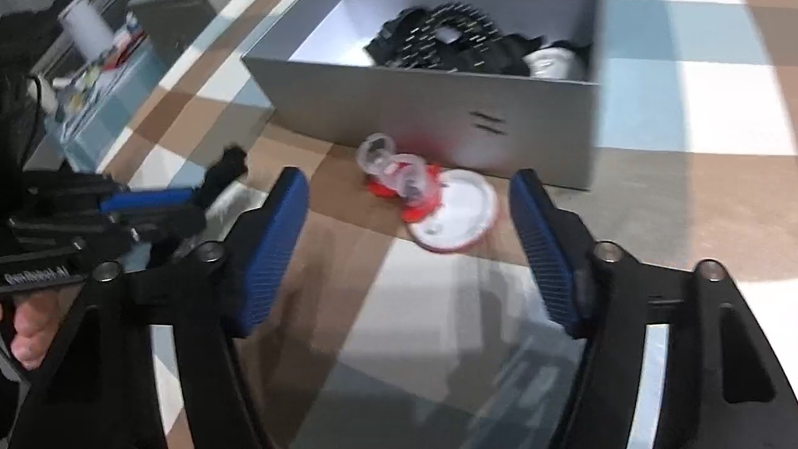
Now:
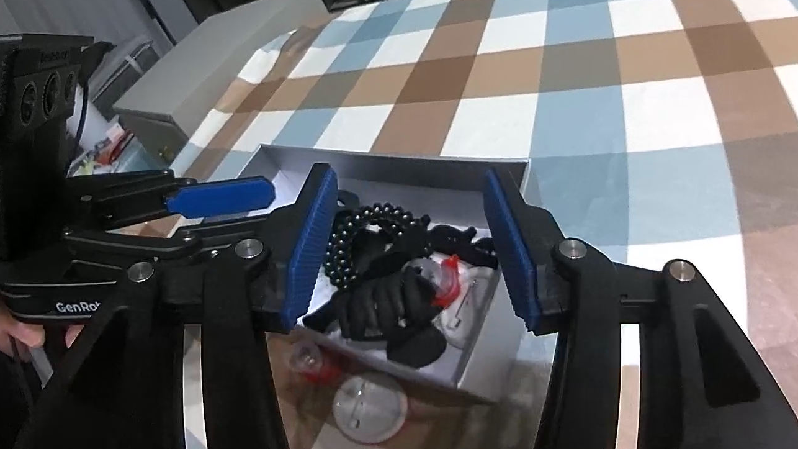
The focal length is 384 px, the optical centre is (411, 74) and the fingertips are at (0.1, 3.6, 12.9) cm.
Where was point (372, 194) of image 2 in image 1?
out of view
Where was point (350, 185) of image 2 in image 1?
[418, 2]
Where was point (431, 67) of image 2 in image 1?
out of view
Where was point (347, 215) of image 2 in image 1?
[421, 16]
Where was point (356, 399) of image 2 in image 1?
[436, 201]
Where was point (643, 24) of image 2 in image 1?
out of view
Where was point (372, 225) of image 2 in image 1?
[446, 24]
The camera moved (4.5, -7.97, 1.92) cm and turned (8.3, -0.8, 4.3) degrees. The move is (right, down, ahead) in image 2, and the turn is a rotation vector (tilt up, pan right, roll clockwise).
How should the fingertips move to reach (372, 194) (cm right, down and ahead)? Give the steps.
Match in image 1: out of view, so can't triangulate
Estimated depth ~ 22.0 cm
Right of the camera ~ -2.3 cm
Down from the camera ~ 7.1 cm
From the fingertips = (right, down, depth) - fingertips = (-2.3, 7.1, 22.0) - (0.1, 3.6, 12.9) = (-2.4, 3.5, 9.1) cm
If I closed now, would that point be between the fingertips? no
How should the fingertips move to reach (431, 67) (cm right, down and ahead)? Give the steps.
Match in image 1: out of view, so can't triangulate
Estimated depth ~ 36.8 cm
Right of the camera = (x - centre x) * depth / focal length = (431 - 411) * 36.8 / 384 = 1.9 cm
Down from the camera = (y - centre y) * depth / focal length = (67 - 74) * 36.8 / 384 = -0.7 cm
From the fingertips = (right, down, depth) - fingertips = (1.9, -0.7, 36.8) - (0.1, 3.6, 12.9) = (1.8, -4.3, 23.9) cm
If I closed now, would that point be between the fingertips? no
